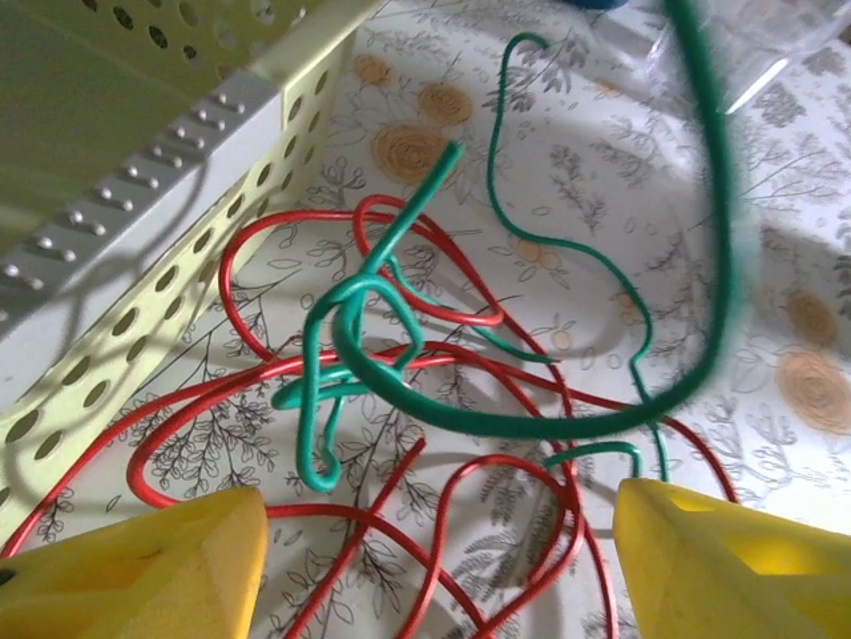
**If the goal is to get the pale yellow-green tray near 69,136 farther from the photo's vertical midline, should I tap its left or right side?**
right

**Swinging the camera right or left would put the pale yellow-green tray near 69,136 farther from the centre of view. Which is it?**
right

